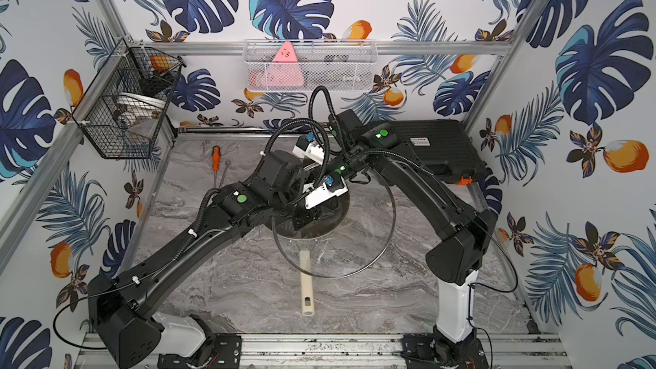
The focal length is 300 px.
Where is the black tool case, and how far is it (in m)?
(448, 143), 1.121 m
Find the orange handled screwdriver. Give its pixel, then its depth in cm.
(216, 157), 115.0 cm
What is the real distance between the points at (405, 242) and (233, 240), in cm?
64.7
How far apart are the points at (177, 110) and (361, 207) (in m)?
0.806
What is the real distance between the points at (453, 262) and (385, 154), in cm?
21.2
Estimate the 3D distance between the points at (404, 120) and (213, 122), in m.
0.783
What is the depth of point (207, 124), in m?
1.299
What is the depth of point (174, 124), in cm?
129.8
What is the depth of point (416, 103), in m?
1.146
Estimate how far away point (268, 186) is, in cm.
53.7
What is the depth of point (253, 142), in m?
1.220
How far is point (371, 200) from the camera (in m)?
1.051
